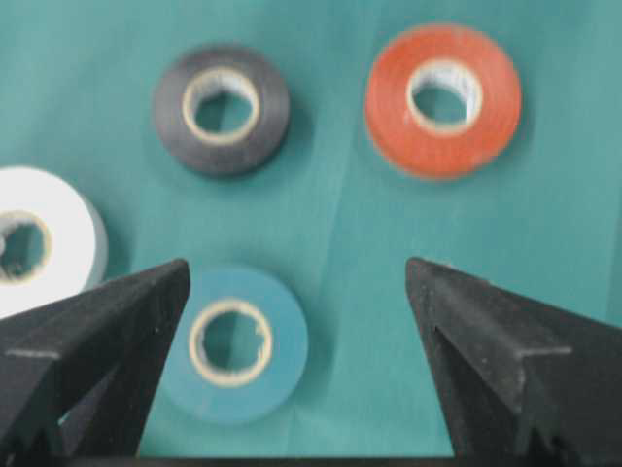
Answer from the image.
Of the point at (265,323) and the point at (107,336), which sits deeper in the scene?
Answer:
The point at (265,323).
Tell me the depth offset from the point at (473,451) to the point at (267,190). (Unit: centimetres)
Answer:
About 19.6 centimetres.
Looking at this photo, would you say the point at (458,410) is nearer to the camera than the point at (605,349)?
Answer:
No.
